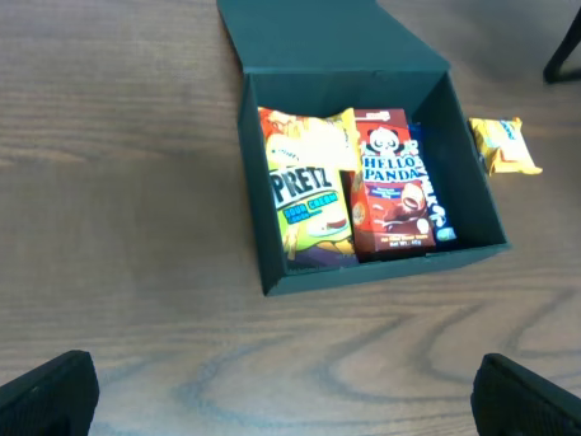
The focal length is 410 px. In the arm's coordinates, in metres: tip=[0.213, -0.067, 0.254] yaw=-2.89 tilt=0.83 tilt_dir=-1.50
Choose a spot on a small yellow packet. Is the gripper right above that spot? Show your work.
Small yellow packet: at (497, 134)
Where the gripper would land: (217, 380)
Error right in the picture ≈ 0.285 m
Error up in the picture ≈ 0.256 m
Picture right, in the arm's axes = (cos(yaw), sin(yaw)) = (cos(-2.89), sin(-2.89)) = (-0.969, -0.249)
Picture up, in the arm's axes = (-sin(yaw), cos(yaw)) = (0.249, -0.969)
Move = error right × picture right + error up × picture up = 0.285 × (-0.969, -0.249) + 0.256 × (0.249, -0.969) = (-0.212, -0.319) m
Goal = tip + move = (0.213, -0.067) + (-0.212, -0.319) = (0.001, -0.386) m
Distance to move = √((-0.212)² + (-0.319)²) = 0.383 m
Lined up (within 0.02 m)? 0.383 ≥ 0.02, so no
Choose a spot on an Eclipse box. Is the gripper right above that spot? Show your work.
Eclipse box: at (331, 56)
Where the gripper would land: (217, 380)
Error right in the picture ≈ 0.082 m
Error up in the picture ≈ 0.284 m
Picture right, in the arm's axes = (cos(yaw), sin(yaw)) = (cos(-2.89), sin(-2.89)) = (-0.969, -0.249)
Picture up, in the arm's axes = (-sin(yaw), cos(yaw)) = (0.249, -0.969)
Move = error right × picture right + error up × picture up = 0.082 × (-0.969, -0.249) + 0.284 × (0.249, -0.969) = (-0.009, -0.296) m
Goal = tip + move = (0.213, -0.067) + (-0.009, -0.296) = (0.204, -0.363) m
Distance to move = √((-0.009)² + (-0.296)²) = 0.296 m
Lined up (within 0.02 m)? 0.296 ≥ 0.02, so no
